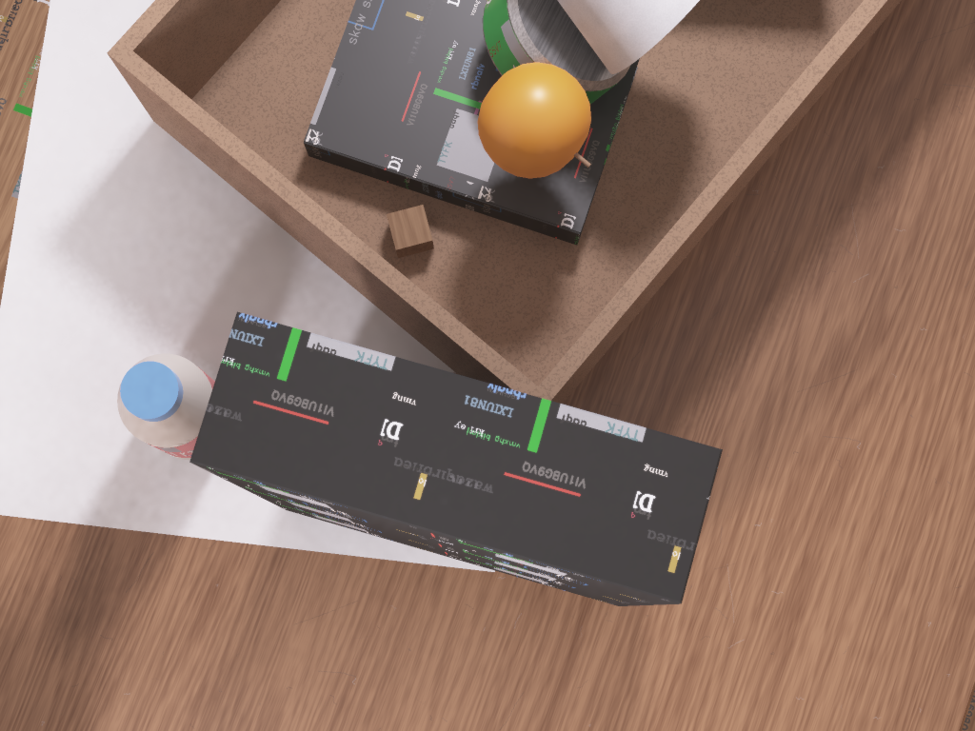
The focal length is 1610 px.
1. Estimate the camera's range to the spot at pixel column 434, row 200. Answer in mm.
962 mm.
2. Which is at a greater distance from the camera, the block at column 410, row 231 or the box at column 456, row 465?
The block.
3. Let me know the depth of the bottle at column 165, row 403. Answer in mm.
825 mm.
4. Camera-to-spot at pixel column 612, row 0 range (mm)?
836 mm.
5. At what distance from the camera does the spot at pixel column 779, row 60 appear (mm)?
975 mm.
